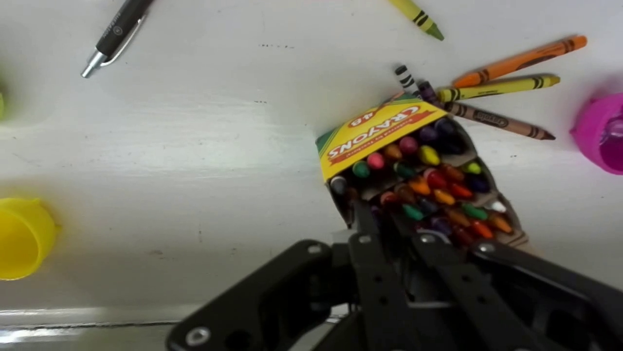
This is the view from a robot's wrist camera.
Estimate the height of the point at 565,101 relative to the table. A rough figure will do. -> 0 inches.
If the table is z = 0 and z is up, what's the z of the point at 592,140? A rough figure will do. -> 1 inch.
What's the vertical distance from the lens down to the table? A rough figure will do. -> 10 inches.
